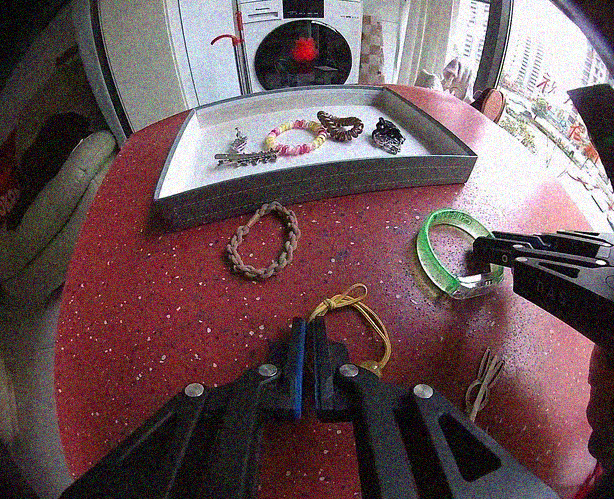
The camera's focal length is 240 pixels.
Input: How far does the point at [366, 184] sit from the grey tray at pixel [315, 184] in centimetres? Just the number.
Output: 4.3
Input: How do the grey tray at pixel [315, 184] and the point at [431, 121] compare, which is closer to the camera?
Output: grey tray at pixel [315, 184]
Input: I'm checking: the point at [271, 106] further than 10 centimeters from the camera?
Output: Yes
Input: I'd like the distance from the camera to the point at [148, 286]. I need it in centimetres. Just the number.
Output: 14.7
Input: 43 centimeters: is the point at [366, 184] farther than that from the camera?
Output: No
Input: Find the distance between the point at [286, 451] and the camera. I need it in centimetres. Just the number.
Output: 9.4
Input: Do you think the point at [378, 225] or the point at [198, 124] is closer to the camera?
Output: point at [378, 225]
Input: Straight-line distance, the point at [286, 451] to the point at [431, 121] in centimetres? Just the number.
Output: 33.7
